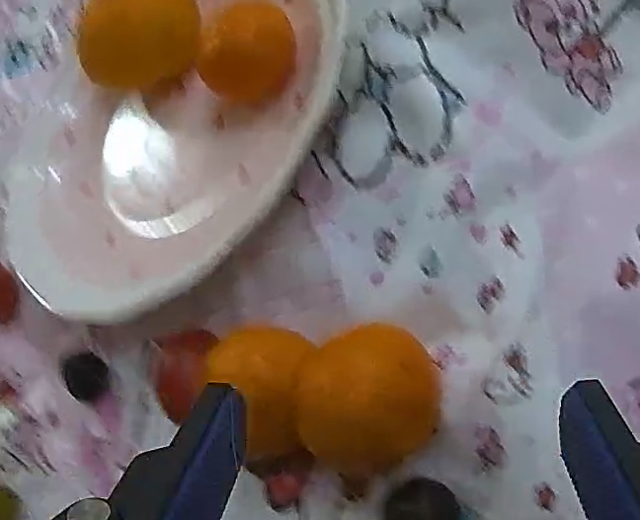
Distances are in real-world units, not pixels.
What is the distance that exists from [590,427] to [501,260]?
0.093 metres

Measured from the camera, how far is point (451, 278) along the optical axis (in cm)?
18.6

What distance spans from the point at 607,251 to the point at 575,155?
0.128ft

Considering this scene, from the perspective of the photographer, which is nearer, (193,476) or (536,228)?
(193,476)

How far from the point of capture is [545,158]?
0.614 ft

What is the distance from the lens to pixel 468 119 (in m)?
0.196

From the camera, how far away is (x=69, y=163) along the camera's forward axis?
11.95 inches

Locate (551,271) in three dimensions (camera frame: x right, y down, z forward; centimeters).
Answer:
(6.7, 0.4, 16.9)

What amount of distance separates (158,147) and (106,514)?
225 millimetres

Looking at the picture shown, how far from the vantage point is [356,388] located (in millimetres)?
160

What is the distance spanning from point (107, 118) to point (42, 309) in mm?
104

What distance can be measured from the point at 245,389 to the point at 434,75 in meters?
0.122

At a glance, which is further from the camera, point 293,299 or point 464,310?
point 293,299

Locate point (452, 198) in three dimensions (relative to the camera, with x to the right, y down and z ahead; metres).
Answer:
(0.042, -0.020, 0.190)

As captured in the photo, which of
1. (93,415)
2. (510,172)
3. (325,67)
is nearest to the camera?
(510,172)

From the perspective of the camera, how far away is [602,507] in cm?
8.5

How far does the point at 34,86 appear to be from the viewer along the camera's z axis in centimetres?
33.7

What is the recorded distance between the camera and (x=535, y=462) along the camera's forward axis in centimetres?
14.8

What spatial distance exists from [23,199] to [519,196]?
24.2cm

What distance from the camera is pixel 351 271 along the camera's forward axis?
0.670ft

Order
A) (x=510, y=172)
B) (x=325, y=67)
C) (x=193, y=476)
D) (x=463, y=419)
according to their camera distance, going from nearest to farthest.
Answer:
(x=193, y=476)
(x=463, y=419)
(x=510, y=172)
(x=325, y=67)

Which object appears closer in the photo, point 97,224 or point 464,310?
point 464,310

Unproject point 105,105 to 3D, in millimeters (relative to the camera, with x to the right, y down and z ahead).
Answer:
(-117, -82, 308)
